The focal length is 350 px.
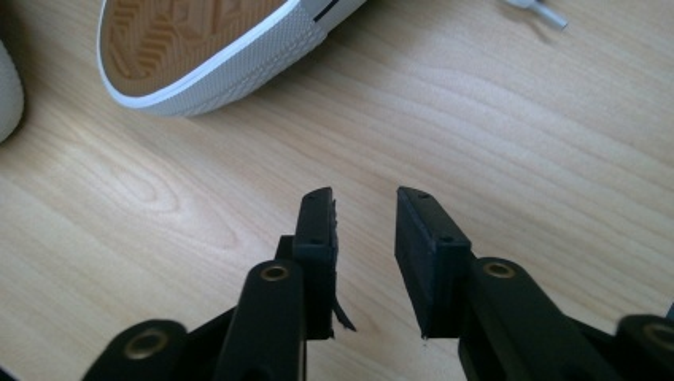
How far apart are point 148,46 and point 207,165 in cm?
6.0

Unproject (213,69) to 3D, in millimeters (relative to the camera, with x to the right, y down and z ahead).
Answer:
(-44, -43, 123)

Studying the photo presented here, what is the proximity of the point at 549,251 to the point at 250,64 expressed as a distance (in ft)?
0.49

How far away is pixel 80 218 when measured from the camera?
0.594 ft

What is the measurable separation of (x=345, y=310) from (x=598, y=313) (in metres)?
0.11

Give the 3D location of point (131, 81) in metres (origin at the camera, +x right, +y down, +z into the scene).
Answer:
(-0.086, -0.046, 0.144)

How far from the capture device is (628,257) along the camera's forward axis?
5.98 inches

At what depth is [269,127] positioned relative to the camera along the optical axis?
0.17m

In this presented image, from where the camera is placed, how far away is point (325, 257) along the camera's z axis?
3.01 inches

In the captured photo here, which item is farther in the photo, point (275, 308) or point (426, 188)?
point (426, 188)

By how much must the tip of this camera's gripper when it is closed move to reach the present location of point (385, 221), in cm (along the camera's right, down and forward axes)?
(1.4, 0.8, 5.2)

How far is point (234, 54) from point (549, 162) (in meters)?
0.14

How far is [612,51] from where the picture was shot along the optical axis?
161 millimetres

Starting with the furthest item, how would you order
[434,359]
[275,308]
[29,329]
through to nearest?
[29,329]
[434,359]
[275,308]

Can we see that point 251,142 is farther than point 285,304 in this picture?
Yes

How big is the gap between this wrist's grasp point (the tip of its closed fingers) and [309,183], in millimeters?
63

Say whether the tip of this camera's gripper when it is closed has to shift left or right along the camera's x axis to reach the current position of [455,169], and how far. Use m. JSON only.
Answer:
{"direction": "right", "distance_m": 0.047}

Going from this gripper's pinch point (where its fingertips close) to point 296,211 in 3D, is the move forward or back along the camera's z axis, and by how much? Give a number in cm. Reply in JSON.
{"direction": "forward", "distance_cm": 5.7}

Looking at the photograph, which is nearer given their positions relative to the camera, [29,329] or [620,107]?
[620,107]

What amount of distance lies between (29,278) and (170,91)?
0.453ft

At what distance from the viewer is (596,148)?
158mm

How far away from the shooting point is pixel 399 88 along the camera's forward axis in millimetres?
170

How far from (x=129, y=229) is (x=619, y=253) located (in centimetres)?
23.4

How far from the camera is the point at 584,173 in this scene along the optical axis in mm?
157

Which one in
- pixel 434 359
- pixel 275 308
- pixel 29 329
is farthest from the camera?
pixel 29 329

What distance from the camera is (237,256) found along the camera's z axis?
17.0cm

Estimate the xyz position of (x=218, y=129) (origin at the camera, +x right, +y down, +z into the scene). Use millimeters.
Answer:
(-61, -31, 178)
